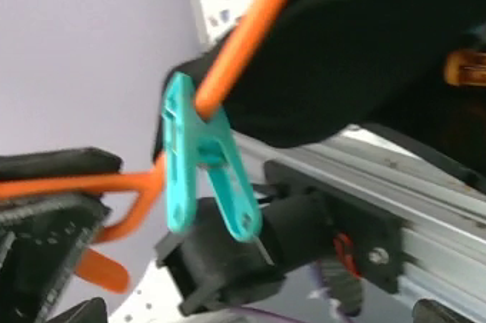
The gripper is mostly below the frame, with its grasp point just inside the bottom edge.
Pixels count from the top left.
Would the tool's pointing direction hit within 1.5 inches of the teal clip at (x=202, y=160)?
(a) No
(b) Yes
(b) Yes
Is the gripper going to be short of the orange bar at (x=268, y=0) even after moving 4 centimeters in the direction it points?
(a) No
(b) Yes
(b) Yes
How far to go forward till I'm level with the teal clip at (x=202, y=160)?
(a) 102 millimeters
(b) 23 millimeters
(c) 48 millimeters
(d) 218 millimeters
(c) 48 millimeters
